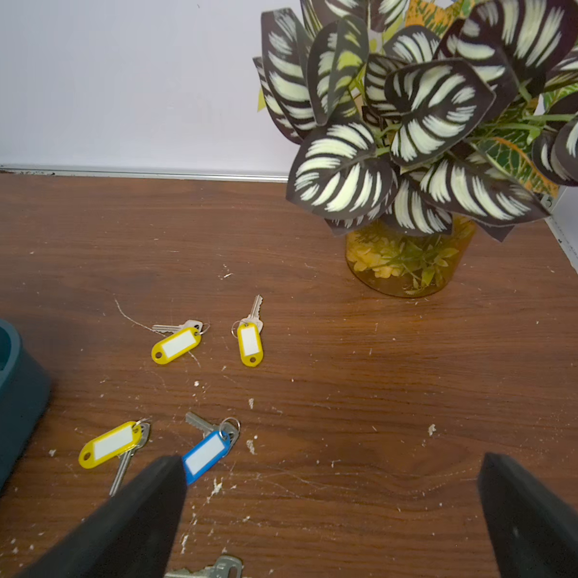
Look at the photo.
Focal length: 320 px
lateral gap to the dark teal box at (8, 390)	25 cm to the left
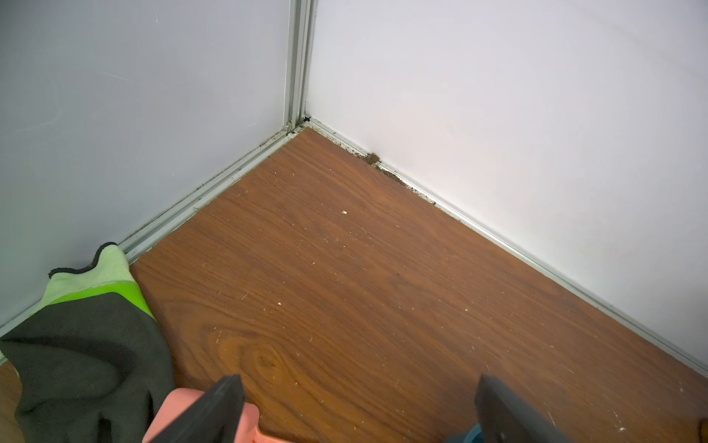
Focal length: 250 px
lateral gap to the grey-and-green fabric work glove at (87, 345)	24 cm to the left
